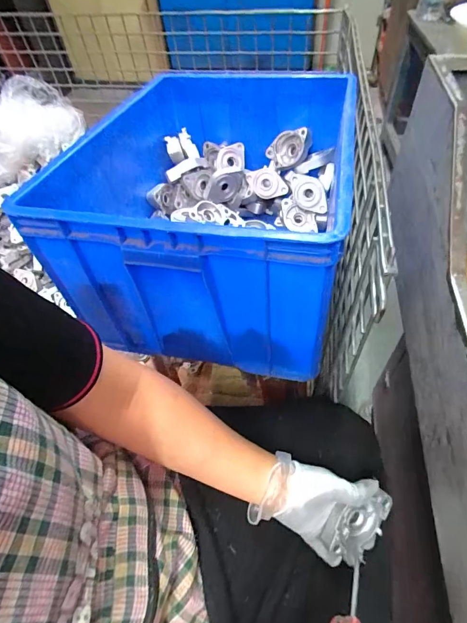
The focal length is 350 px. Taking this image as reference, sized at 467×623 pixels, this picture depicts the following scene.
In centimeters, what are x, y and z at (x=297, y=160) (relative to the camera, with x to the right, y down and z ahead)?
(13.8, -32.5, 73.6)

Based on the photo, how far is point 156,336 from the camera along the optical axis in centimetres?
57.6

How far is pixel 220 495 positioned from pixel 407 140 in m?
0.57

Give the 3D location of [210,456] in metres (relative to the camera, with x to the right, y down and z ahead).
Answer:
(-0.025, 0.162, 0.412)

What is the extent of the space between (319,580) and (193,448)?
243mm

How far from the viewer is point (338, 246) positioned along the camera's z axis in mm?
348

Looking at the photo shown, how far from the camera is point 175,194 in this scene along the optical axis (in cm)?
77.6

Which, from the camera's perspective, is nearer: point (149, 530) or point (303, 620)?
point (149, 530)

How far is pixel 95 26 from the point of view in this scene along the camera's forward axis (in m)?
1.02

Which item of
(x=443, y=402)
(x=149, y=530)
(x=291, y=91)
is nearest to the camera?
(x=443, y=402)

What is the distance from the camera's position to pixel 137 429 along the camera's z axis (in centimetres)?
38.5

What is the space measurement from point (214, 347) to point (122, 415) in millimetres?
215

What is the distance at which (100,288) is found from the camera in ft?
1.69

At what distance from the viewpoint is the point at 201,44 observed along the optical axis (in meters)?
1.06

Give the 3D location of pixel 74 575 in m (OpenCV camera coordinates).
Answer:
(-0.107, 0.178, 0.257)

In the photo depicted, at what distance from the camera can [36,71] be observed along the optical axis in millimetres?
1155

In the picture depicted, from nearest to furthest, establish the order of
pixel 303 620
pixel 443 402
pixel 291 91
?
pixel 443 402
pixel 303 620
pixel 291 91

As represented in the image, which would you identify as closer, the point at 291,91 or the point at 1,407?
the point at 1,407

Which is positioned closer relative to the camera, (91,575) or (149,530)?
(91,575)

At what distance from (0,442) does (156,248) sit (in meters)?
0.25

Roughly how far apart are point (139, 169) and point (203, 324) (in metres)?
0.42

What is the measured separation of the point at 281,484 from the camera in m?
0.43

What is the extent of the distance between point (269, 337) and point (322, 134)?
0.53 meters
